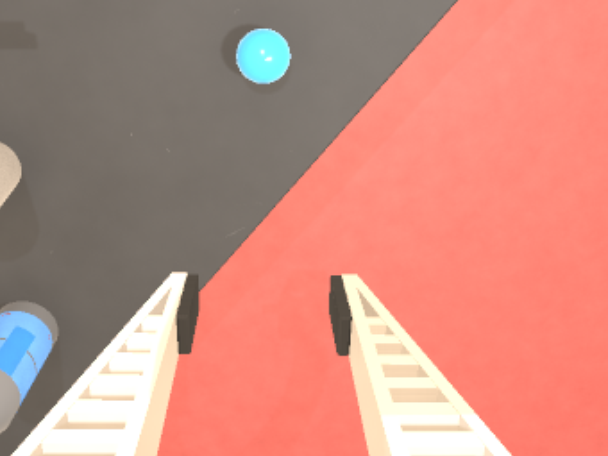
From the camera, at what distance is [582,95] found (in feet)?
4.188

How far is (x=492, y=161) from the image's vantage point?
133.4 centimetres

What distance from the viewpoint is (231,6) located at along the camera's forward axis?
1.223ft

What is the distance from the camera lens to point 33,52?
0.374 metres

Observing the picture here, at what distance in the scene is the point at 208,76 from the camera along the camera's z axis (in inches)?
15.53

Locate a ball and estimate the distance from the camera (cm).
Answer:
[263,56], 35.4 cm

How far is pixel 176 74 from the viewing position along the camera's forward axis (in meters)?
0.392

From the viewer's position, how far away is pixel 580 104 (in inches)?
50.64

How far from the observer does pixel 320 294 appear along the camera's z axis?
57.62 inches
